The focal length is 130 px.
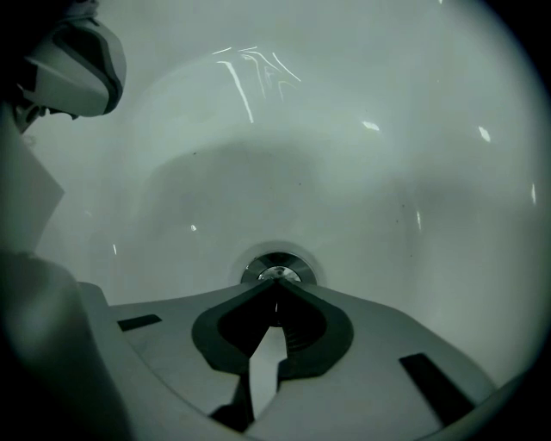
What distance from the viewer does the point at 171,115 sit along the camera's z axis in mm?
193

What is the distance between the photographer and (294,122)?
194mm

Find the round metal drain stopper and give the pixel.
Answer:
(277, 268)
